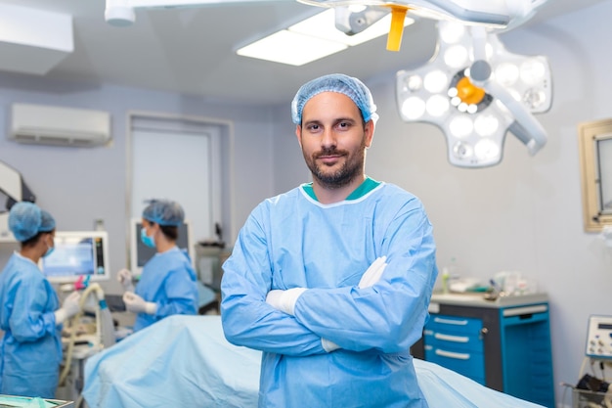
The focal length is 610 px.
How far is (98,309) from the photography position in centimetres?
335

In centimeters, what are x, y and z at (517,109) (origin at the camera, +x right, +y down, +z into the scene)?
(89, -40, 256)

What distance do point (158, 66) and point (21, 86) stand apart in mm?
1054

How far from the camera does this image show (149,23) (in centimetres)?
354

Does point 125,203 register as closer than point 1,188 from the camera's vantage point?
No

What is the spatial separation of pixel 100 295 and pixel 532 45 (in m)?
2.92

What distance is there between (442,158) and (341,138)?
117 inches

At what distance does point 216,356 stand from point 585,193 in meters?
2.29

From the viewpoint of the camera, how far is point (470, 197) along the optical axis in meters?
4.05

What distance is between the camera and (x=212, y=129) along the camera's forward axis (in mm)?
5605

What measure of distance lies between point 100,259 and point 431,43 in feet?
8.58

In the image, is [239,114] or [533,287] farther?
[239,114]

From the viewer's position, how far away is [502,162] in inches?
152

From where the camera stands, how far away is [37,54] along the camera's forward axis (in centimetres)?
359

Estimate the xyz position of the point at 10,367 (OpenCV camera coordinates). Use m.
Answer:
(-1.39, 0.77, 2.85)

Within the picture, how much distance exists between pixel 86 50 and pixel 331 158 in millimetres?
3146

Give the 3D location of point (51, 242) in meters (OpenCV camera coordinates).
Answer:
(-1.32, 0.20, 3.14)

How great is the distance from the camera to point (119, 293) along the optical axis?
15.9ft

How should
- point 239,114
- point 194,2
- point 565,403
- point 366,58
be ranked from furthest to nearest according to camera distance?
point 239,114
point 366,58
point 565,403
point 194,2

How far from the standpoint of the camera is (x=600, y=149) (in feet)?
11.0

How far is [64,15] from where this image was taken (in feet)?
11.2

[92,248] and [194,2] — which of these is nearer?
[194,2]

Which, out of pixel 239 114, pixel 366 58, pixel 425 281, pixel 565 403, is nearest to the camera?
pixel 425 281
